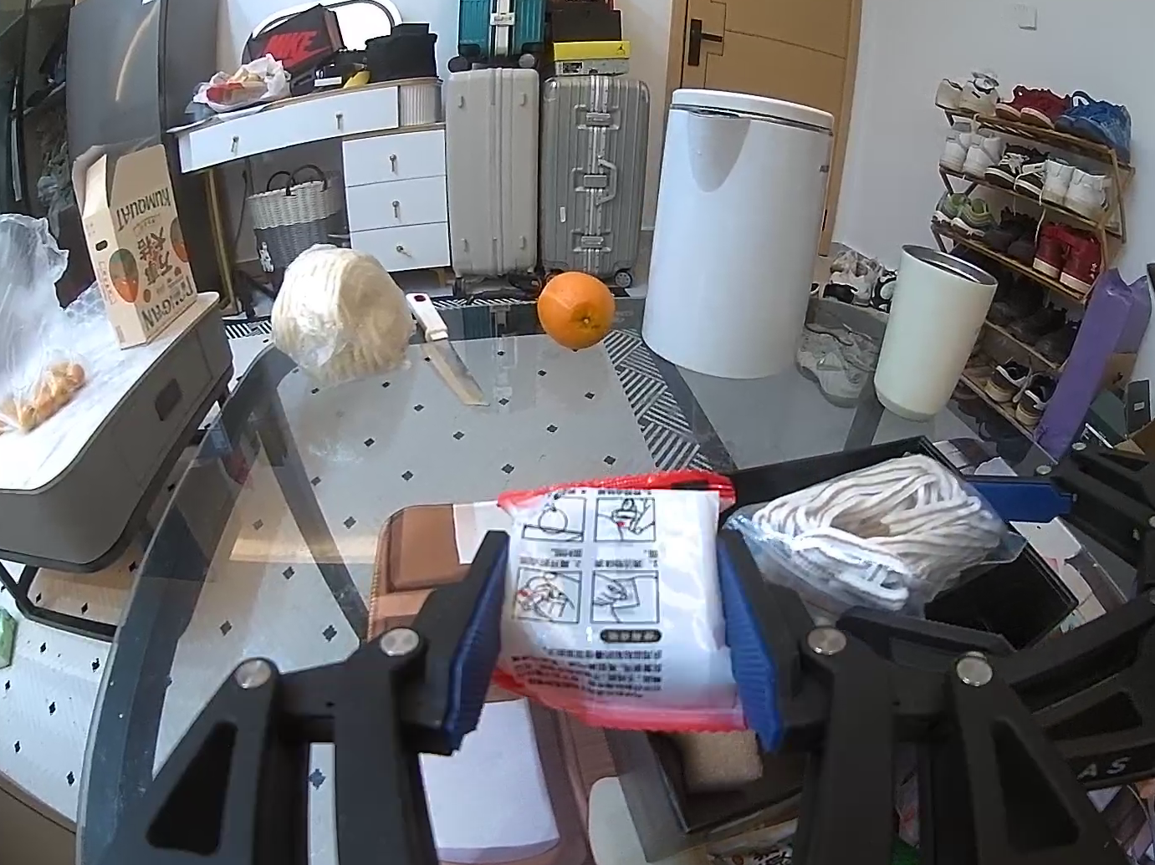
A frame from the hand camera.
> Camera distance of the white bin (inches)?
13.9 inches
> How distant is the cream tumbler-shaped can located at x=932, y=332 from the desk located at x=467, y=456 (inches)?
13.3 inches
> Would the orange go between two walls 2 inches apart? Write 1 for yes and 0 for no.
0
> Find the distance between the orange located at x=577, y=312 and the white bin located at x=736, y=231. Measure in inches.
5.4 inches
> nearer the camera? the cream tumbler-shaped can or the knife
The cream tumbler-shaped can
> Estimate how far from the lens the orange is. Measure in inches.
15.6 inches
